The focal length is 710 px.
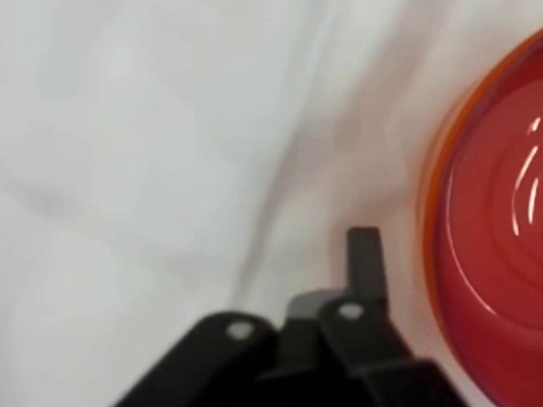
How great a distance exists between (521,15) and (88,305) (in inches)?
6.13

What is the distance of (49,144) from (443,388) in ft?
0.484

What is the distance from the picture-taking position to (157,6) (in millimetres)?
202

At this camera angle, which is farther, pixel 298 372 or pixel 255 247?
pixel 255 247

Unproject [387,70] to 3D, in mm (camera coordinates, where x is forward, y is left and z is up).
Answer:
(209, -34, 40)

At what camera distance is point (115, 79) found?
0.205 metres

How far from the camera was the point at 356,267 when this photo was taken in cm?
14.2

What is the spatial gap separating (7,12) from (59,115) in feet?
0.098

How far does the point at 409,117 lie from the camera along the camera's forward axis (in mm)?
212

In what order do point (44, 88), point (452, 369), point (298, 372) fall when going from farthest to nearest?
point (452, 369), point (44, 88), point (298, 372)

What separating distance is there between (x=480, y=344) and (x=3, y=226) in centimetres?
13.8

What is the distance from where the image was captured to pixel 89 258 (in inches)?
8.42

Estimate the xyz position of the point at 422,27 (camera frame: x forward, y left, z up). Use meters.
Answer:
(0.208, -0.045, 0.052)

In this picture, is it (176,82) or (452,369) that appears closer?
(176,82)

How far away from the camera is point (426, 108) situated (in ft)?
0.695

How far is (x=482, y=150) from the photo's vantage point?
20.4 cm

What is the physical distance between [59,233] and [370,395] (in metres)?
0.141

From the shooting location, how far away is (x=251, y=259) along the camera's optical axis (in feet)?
0.710

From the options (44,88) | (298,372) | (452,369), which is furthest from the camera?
(452,369)

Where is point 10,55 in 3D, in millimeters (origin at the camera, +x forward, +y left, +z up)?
(203, 70, 40)

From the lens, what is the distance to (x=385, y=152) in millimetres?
213

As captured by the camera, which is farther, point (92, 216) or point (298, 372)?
point (92, 216)
